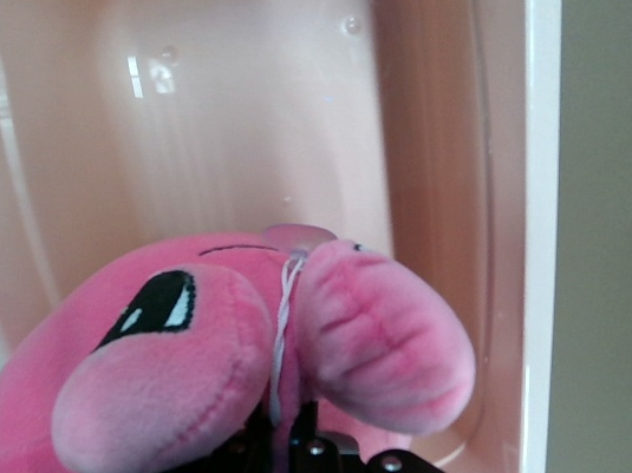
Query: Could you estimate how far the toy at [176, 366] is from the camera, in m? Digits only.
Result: 0.10
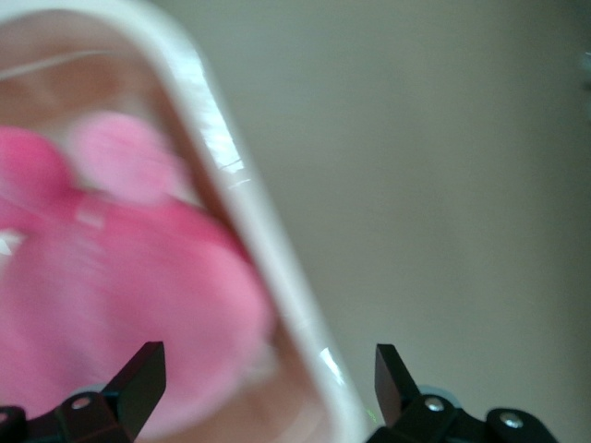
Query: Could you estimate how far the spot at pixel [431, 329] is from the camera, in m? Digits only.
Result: 0.40
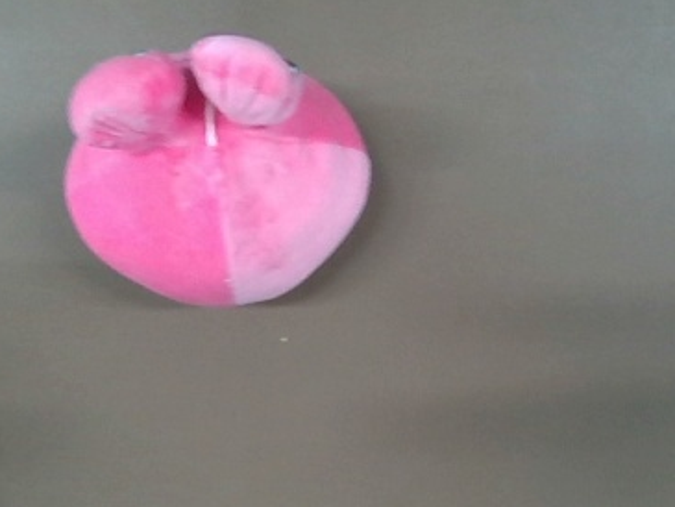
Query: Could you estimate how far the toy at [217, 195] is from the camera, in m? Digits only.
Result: 0.39
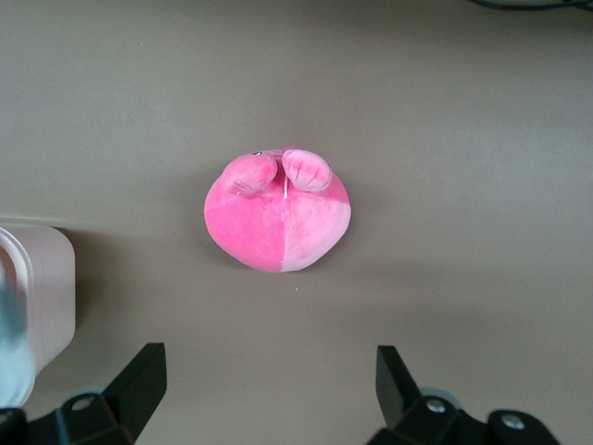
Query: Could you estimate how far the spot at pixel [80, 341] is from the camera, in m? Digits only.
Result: 0.55
